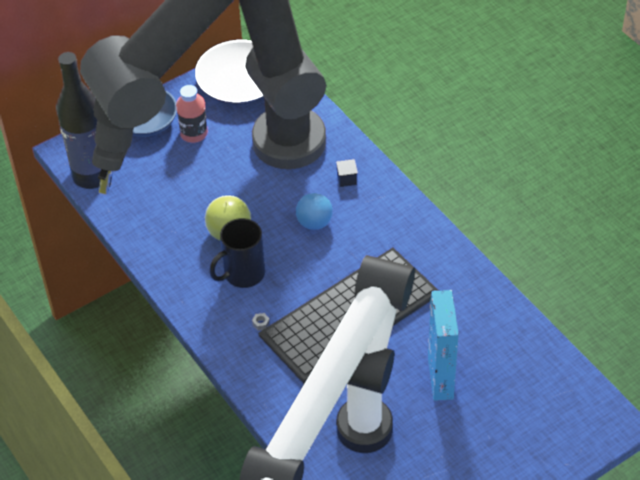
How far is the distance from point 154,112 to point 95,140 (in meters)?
0.14

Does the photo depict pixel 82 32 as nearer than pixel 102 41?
No

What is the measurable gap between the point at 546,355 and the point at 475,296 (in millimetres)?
170

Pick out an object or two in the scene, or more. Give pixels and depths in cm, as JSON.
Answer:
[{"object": "bottle", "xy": [77, 124], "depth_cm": 268.8}, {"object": "bowl", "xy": [227, 73], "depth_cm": 300.4}]

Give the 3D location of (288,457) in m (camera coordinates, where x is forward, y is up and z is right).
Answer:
(2.194, -0.317, -0.046)

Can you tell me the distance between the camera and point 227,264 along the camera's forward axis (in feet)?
8.63

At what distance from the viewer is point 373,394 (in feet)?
7.70

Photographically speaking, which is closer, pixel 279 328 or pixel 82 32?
pixel 279 328

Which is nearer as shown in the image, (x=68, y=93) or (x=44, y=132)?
(x=68, y=93)

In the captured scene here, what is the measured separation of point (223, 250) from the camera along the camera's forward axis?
2.60 m

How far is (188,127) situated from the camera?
2861 mm

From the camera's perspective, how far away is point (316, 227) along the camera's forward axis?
106.89 inches

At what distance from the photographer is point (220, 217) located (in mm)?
2678

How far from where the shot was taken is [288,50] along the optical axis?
264.2 cm

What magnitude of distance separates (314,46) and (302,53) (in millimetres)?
1352

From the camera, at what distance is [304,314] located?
260.8 centimetres

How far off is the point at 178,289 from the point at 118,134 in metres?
0.29

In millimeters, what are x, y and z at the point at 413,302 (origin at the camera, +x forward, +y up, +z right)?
(2616, -109, 162)
